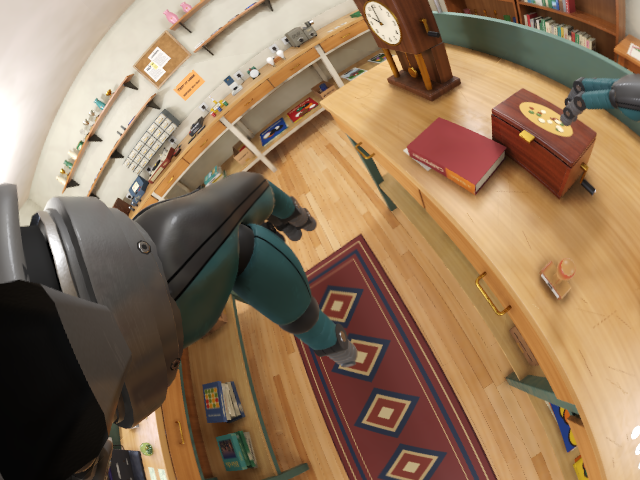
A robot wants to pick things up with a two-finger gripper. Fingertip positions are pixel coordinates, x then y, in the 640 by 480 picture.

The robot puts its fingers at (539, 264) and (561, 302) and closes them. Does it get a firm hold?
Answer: No

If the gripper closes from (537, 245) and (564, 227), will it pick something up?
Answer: No

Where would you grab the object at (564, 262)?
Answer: [[552, 260], [571, 286]]

